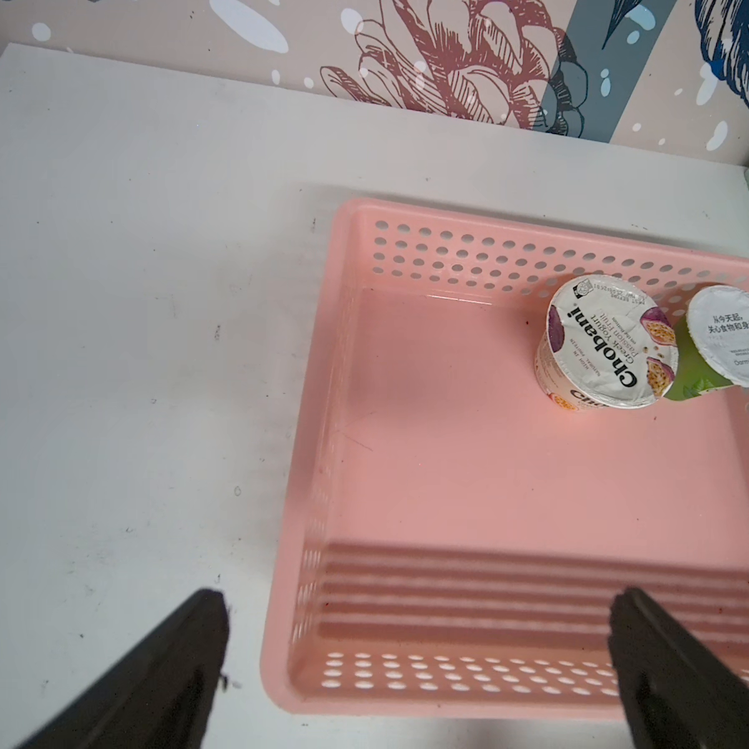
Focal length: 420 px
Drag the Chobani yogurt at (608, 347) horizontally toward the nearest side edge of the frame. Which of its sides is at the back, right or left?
Left
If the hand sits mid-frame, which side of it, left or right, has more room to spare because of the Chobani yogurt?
Left
